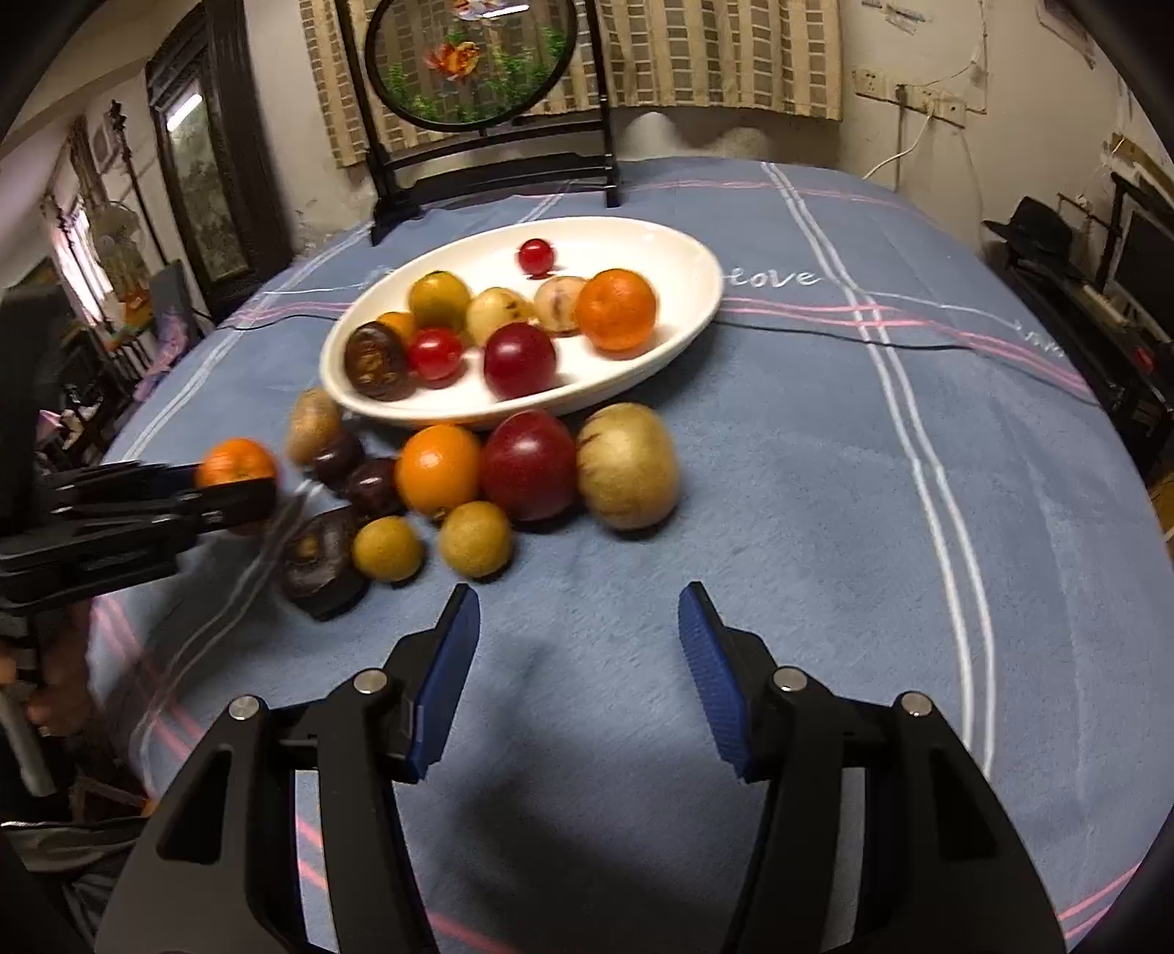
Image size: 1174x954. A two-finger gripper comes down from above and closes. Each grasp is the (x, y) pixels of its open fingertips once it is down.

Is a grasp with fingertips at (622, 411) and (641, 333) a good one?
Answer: No

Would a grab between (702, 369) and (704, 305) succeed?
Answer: No

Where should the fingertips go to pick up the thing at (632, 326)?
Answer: [[552, 331], [688, 329]]

